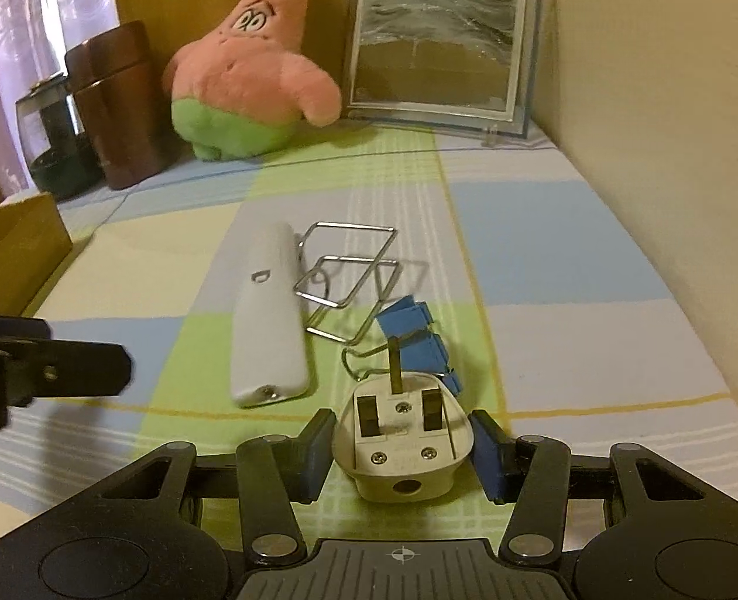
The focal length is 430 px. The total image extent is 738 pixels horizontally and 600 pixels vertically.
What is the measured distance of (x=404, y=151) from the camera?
1.299 ft

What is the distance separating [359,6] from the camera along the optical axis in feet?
1.336

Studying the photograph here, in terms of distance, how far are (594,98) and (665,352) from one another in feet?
0.734

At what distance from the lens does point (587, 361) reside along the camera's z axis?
0.187m

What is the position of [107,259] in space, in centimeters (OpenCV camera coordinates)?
(-22.7, -3.7, 33.0)

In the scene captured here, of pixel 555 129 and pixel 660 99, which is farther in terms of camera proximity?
pixel 555 129

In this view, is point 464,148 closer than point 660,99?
No

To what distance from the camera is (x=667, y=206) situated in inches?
8.45

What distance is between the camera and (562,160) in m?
0.352

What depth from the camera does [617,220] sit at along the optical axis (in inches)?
10.77

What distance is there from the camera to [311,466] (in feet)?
0.327

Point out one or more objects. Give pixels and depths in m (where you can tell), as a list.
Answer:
- white three-pin plug (404, 445): 0.124 m
- bent wire stand (354, 284)
- blue binder clip (421, 334): 0.161 m
- checked cloth (549, 236): 0.266 m
- pink star-shaped plush toy (245, 85): 0.373 m
- open cardboard box (5, 254)

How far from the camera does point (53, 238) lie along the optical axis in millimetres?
338

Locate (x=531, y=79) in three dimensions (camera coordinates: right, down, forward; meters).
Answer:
(0.145, -0.205, 0.347)

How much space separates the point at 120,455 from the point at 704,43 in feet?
1.173

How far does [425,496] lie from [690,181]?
0.695ft

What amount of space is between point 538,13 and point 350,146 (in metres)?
0.228
